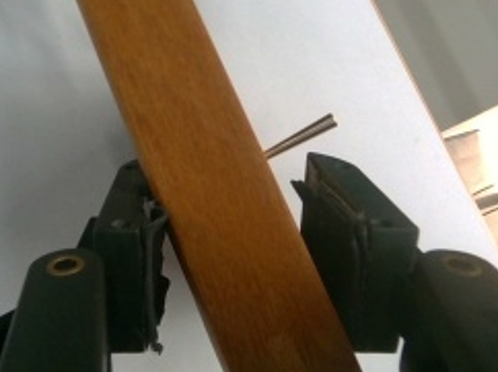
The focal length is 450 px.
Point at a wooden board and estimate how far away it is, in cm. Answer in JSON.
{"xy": [274, 329], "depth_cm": 7.9}
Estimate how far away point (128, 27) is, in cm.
9.3
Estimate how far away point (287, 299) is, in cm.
8.0
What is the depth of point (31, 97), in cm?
19.4
